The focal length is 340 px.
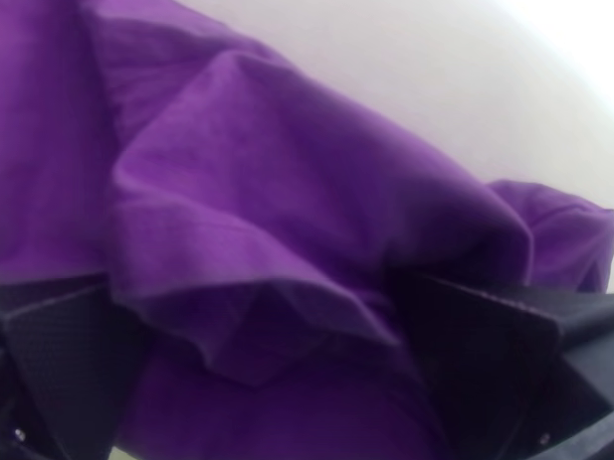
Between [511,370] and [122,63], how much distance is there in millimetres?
132

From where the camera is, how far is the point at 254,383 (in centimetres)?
9.2

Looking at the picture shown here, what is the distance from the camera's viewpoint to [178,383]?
91 millimetres

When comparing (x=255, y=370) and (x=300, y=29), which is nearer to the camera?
(x=255, y=370)

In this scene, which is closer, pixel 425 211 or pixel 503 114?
pixel 425 211

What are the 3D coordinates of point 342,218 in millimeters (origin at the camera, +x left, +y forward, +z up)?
(-9, 88, 3)

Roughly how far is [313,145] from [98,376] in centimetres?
8.0

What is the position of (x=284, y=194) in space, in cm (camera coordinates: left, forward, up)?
(0.6, 8.9, 0.9)

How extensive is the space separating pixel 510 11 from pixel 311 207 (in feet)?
0.602

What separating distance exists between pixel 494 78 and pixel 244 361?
16.1 centimetres

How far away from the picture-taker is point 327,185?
88mm

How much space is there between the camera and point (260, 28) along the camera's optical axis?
0.425 ft

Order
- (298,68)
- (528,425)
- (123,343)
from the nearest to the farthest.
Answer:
(528,425), (123,343), (298,68)

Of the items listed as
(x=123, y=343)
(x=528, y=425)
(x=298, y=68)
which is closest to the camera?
(x=528, y=425)

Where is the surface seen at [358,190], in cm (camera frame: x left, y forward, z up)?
(-1.3, 8.6, 1.0)

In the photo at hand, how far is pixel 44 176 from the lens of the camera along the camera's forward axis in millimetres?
86

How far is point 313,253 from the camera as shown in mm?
89

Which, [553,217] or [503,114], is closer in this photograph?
[553,217]

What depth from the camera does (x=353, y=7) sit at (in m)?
0.136

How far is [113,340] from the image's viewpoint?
7.1cm

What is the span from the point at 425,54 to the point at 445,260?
3.99 inches

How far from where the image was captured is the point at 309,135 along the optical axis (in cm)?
8.7

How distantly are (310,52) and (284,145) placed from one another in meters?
0.066
